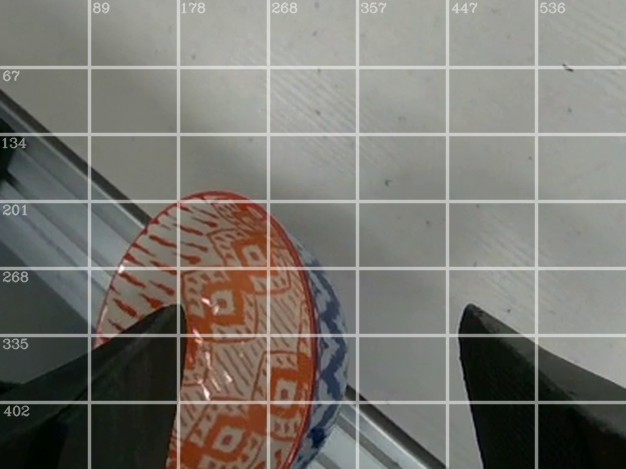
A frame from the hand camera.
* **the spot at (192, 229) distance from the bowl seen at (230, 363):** 5.7 cm
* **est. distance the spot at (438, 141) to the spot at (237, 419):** 17.9 cm
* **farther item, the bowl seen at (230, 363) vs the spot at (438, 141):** The spot at (438, 141)
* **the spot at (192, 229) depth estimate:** 23.3 cm
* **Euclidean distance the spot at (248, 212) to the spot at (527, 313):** 18.2 cm
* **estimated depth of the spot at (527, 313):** 32.8 cm
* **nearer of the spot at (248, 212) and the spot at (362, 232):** The spot at (248, 212)
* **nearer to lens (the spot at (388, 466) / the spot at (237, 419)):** The spot at (237, 419)
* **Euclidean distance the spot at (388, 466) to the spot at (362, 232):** 14.2 cm
